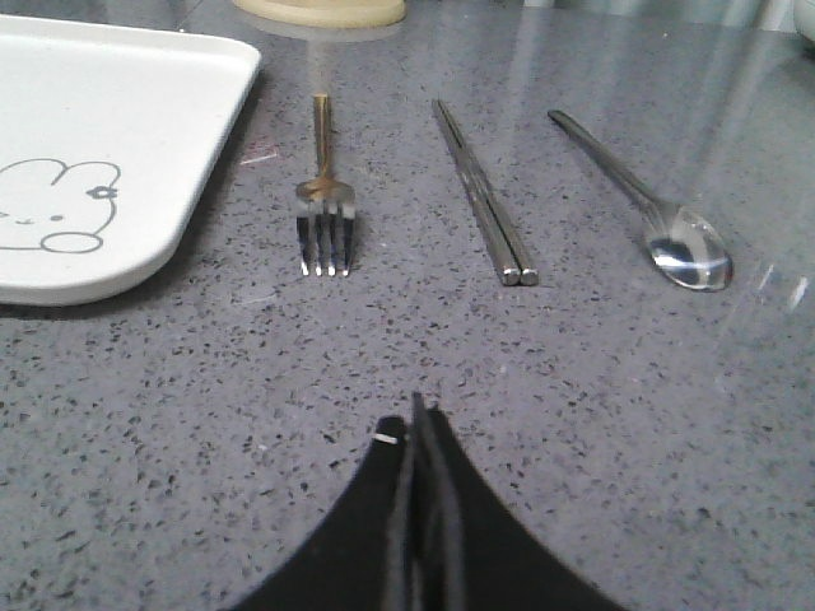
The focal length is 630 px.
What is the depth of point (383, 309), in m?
0.218
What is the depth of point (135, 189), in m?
0.263
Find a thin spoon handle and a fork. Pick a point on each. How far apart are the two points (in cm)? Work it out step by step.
Thin spoon handle: at (573, 127), depth ≈ 36.6 cm
Fork: at (326, 197), depth ≈ 24.1 cm
Difference across the image ≈ 14.1 cm
Depth difference = 36.6 − 24.1 = 12.5 cm
Distance = √(difference across the image² + depth difference²) = √(14.1² + 12.5²) = 18.8 cm
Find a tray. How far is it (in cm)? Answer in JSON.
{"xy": [117, 117], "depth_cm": 31.7}
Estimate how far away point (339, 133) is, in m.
0.337
